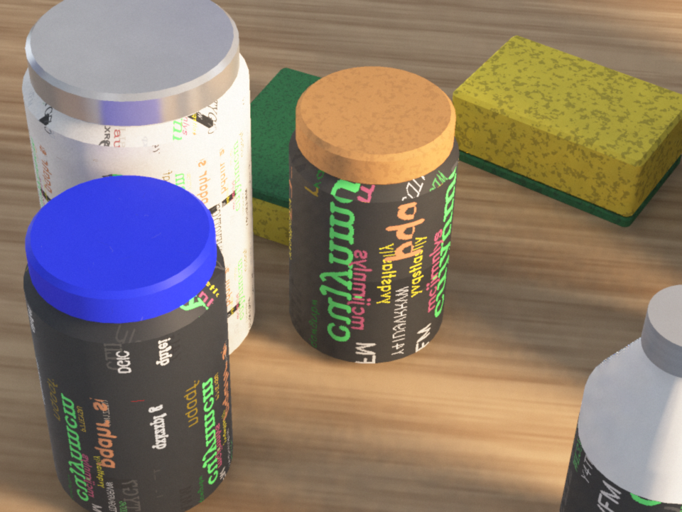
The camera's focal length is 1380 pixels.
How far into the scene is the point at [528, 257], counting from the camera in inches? about 26.3 inches
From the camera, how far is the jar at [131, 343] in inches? about 18.6 inches
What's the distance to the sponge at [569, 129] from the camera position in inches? about 26.7 inches
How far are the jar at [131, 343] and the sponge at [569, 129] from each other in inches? about 11.4 inches
